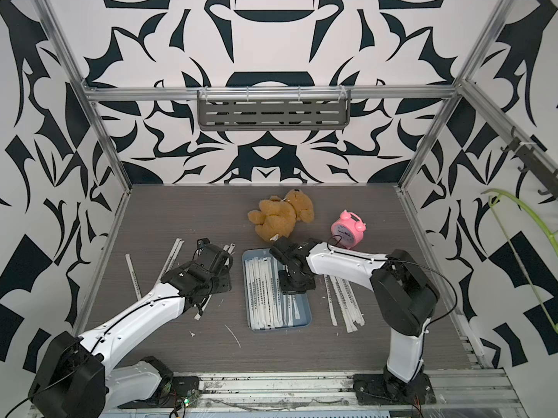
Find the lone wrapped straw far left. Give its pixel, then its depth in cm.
(128, 260), 99.9 cm
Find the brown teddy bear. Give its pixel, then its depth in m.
(275, 219), 0.973 m
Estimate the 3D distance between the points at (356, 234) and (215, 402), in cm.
64.3
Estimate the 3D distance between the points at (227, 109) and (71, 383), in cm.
81.8
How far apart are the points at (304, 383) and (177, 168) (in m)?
0.895
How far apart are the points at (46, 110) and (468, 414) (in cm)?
135.5
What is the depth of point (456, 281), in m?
0.958
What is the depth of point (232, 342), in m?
0.840
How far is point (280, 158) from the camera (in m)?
1.176
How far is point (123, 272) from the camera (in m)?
0.971
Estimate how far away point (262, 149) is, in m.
1.140
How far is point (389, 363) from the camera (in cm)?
65.2
